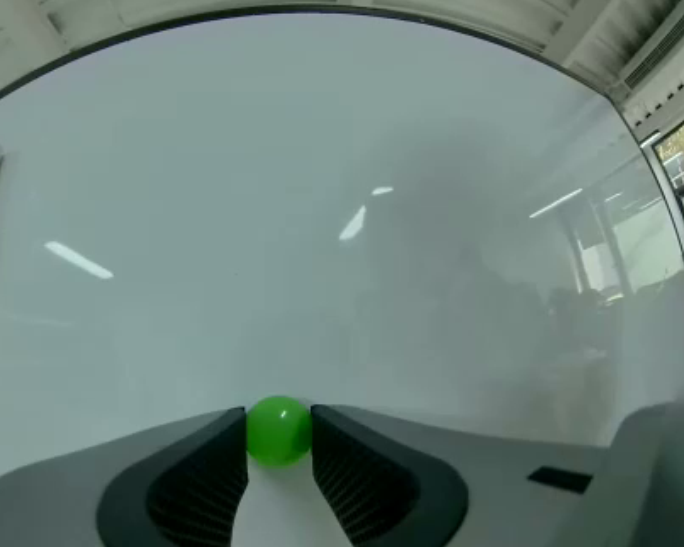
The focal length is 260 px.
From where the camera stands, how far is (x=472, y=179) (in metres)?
0.171

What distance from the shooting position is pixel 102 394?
0.082 metres

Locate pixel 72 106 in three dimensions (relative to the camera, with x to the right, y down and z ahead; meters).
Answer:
(-0.209, -0.144, 0.114)

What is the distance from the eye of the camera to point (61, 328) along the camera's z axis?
8.3 cm

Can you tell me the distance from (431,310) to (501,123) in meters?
0.196

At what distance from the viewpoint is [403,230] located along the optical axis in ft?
0.473

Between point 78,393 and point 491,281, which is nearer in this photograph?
point 78,393

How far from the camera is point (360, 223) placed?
0.139 m

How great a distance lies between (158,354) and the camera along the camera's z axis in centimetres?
9.6

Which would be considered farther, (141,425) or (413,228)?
(413,228)

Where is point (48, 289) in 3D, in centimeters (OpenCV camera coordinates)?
(-16.0, 0.8, 8.4)

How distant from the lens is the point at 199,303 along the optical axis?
0.107 metres

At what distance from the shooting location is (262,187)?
0.131 metres

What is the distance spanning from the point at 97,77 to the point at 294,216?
0.231 meters

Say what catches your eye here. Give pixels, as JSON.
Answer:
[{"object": "small green ball magnet", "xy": [279, 430]}]

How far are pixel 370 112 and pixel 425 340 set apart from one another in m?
0.151

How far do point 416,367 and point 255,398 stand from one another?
79 mm
